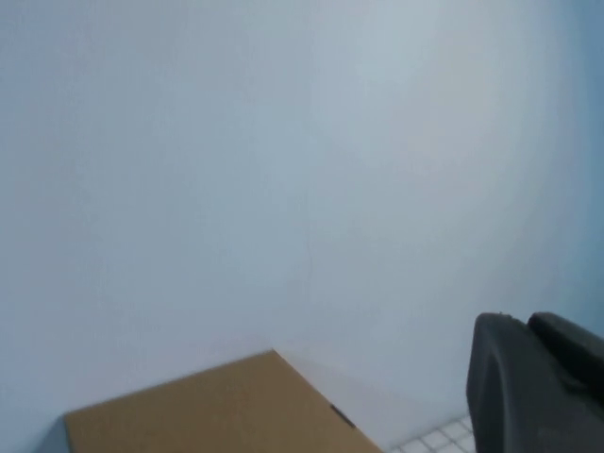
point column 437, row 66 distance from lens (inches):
28.3
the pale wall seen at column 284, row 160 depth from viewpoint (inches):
25.4
